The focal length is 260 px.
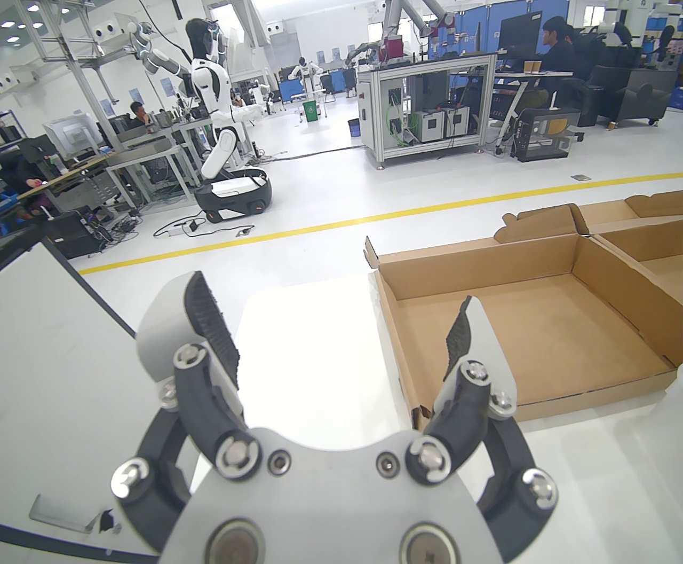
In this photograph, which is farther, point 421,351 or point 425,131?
point 425,131

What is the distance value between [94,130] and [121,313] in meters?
2.989

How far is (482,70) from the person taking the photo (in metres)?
2.459

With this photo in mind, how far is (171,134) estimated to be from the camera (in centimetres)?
305.9

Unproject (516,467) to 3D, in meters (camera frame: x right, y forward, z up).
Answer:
(0.051, 0.067, -0.050)

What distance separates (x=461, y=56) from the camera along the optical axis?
2380 mm

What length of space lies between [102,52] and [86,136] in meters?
1.075

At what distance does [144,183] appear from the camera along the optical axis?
340.2 cm

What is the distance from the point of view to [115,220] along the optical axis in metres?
3.076

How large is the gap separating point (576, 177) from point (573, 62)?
1317mm

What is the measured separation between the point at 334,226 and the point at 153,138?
9.223 ft

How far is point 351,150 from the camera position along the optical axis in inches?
137.37

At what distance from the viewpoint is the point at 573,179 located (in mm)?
2017

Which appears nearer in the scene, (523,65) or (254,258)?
(254,258)

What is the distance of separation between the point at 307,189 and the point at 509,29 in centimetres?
244.1

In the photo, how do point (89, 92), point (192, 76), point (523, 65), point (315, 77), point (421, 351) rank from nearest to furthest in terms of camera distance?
point (421, 351) → point (192, 76) → point (523, 65) → point (89, 92) → point (315, 77)

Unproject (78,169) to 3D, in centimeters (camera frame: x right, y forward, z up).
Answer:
(-277.3, 257.8, 127.2)

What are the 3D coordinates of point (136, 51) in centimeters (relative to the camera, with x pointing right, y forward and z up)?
(-211.2, 247.5, 251.3)

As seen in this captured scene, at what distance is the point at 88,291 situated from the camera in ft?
1.461

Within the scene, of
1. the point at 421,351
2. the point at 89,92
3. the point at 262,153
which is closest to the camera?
the point at 421,351

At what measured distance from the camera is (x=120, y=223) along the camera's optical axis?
2.931 m

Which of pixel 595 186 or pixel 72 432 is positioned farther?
pixel 595 186

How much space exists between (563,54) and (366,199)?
245.2cm
